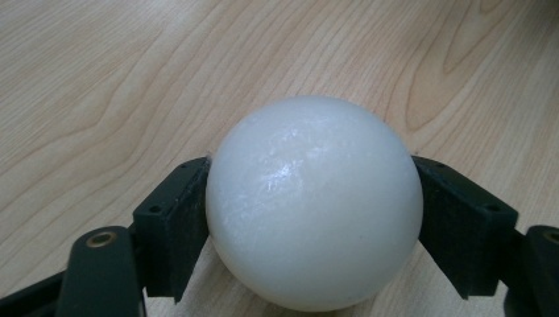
> Where in the image do you see a white ball, and how far from the camera (in centimetres)? Answer "unknown" if you can't see it.
(314,201), 6.9 cm
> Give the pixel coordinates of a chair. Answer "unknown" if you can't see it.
unknown
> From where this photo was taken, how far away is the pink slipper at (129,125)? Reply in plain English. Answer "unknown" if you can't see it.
unknown
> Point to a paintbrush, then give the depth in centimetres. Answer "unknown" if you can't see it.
unknown
